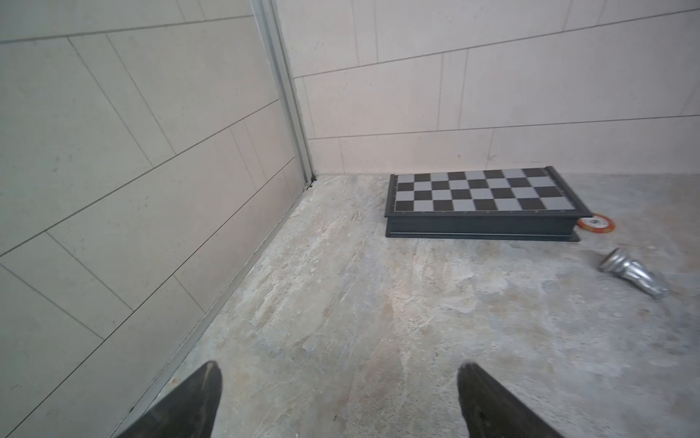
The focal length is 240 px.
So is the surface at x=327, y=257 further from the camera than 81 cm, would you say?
No
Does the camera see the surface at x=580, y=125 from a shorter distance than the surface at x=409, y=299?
No
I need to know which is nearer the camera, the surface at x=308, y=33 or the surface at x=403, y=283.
surface at x=403, y=283
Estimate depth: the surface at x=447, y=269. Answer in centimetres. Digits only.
32.0
